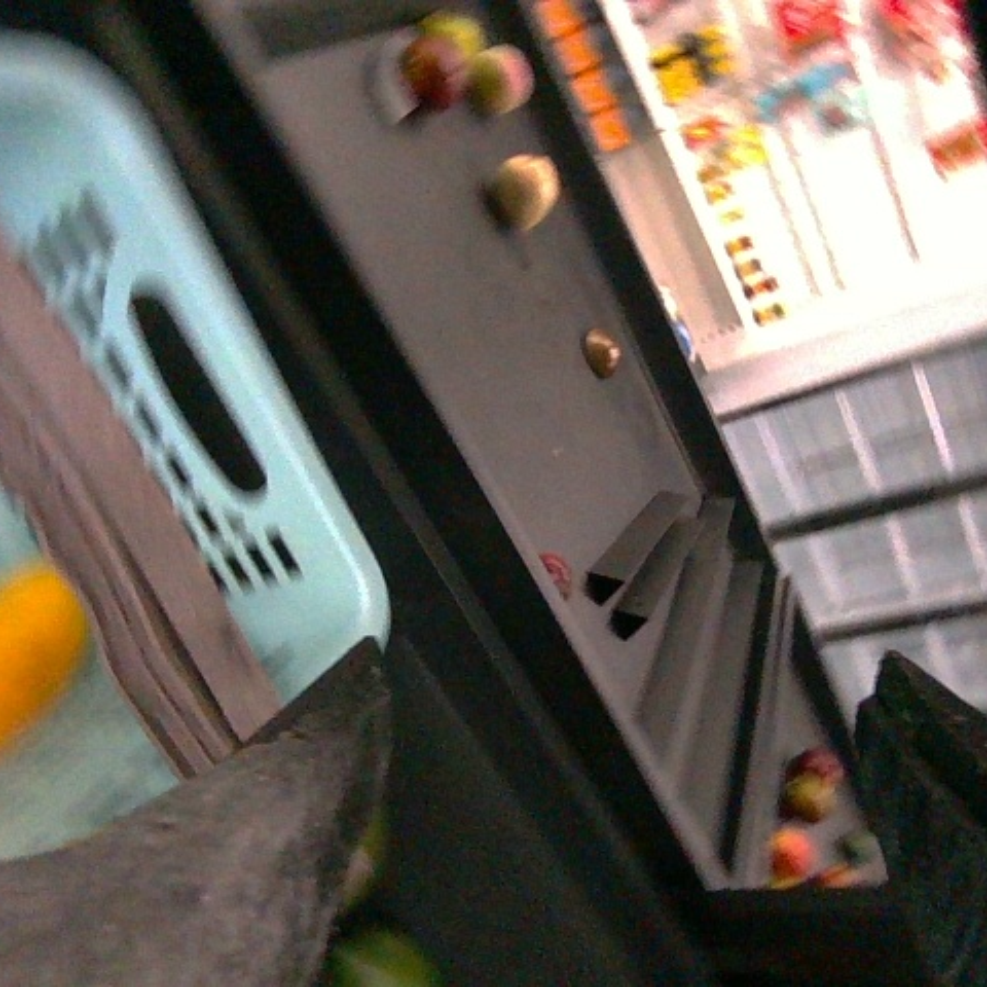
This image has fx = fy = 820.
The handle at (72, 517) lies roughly 125 millimeters from the fingertips.
